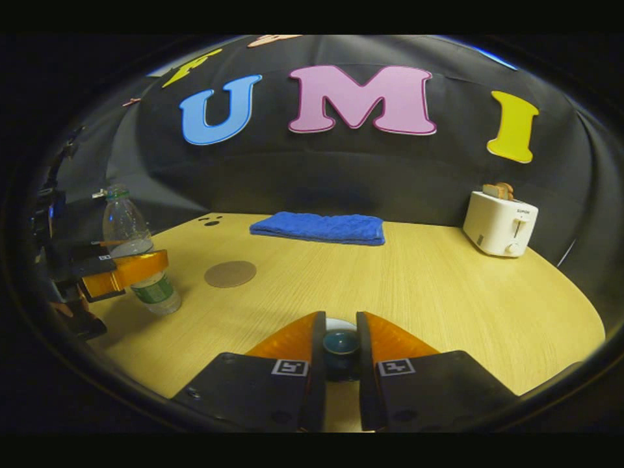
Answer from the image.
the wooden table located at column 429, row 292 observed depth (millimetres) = 296
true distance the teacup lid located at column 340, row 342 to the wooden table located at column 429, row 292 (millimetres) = 266
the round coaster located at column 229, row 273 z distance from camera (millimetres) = 396
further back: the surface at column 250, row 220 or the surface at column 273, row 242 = surface at column 250, row 220
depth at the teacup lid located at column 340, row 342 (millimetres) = 104
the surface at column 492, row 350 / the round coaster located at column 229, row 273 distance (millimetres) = 471
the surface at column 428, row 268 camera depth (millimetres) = 372
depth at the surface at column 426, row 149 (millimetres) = 469
